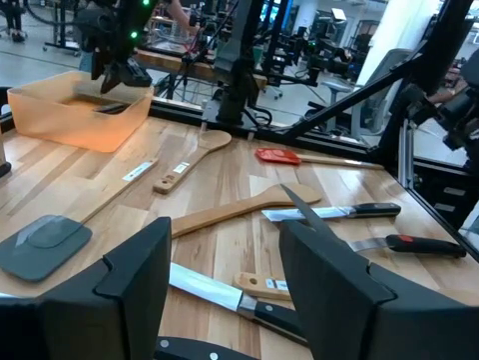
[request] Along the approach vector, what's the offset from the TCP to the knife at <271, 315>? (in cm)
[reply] 12.8 centimeters
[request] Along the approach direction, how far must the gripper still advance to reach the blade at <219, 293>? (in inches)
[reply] 5.9 inches
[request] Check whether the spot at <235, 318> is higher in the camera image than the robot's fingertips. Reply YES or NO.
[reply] NO
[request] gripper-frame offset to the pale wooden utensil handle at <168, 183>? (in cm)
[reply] 5.8 centimeters left, 10.8 centimeters down and 35.1 centimeters forward
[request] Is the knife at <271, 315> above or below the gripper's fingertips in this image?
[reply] below
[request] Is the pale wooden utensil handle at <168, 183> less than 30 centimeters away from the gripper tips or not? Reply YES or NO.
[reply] NO
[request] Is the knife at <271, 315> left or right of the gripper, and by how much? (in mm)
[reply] 52 millimeters right
